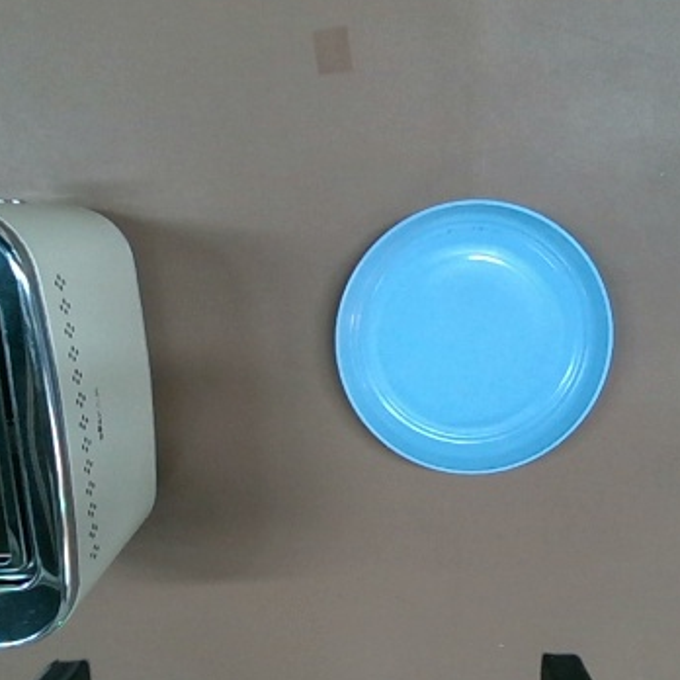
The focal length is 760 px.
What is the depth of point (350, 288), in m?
0.54
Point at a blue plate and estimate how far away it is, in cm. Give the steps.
Location: (473, 317)
Edge pixels: (337, 336), (612, 336)
Apparent span = 612 - 337 = 275 px
Real span ≈ 20.0 cm
Distance from the camera = focal length · real span / apparent span = 760 · 20.0 / 275 = 55.3 cm
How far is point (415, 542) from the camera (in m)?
0.60
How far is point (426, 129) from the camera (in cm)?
53.7
